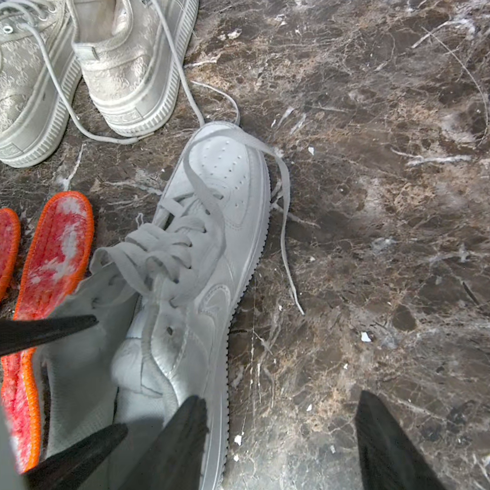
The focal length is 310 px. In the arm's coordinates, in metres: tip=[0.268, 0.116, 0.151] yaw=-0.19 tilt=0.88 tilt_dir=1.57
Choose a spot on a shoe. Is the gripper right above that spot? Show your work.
Shoe: at (2, 94)
Spot straight below the gripper: (320, 388)
Error right in the image ≈ -0.296 m
Error up in the image ≈ 0.246 m
Image right, in the arm's axes = (cos(yaw), sin(yaw)) = (cos(-0.19), sin(-0.19)) = (0.982, -0.189)
Image up, in the arm's axes = (-sin(yaw), cos(yaw)) = (0.189, 0.982)
Move = error right · image right + error up · image up = -0.296 · (0.982, -0.189) + 0.246 · (0.189, 0.982) = (-0.244, 0.298) m
Goal = tip + move = (0.268, 0.116) + (-0.244, 0.298) = (0.024, 0.414) m
Length of the move = √((-0.244)² + 0.298²) = 0.385 m
Lined up (within 0.02 m)? 0.385 ≥ 0.02, so no
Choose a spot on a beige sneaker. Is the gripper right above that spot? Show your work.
Beige sneaker: at (122, 48)
Spot straight below the gripper: (320, 388)
Error right in the image ≈ -0.159 m
Error up in the image ≈ 0.263 m
Image right, in the arm's axes = (cos(yaw), sin(yaw)) = (cos(-0.19), sin(-0.19)) = (0.982, -0.189)
Image up, in the arm's axes = (-sin(yaw), cos(yaw)) = (0.189, 0.982)
Move = error right · image right + error up · image up = -0.159 · (0.982, -0.189) + 0.263 · (0.189, 0.982) = (-0.106, 0.288) m
Goal = tip + move = (0.268, 0.116) + (-0.106, 0.288) = (0.162, 0.404) m
Length of the move = √((-0.106)² + 0.288²) = 0.307 m
Lined up (within 0.02 m)? 0.307 ≥ 0.02, so no
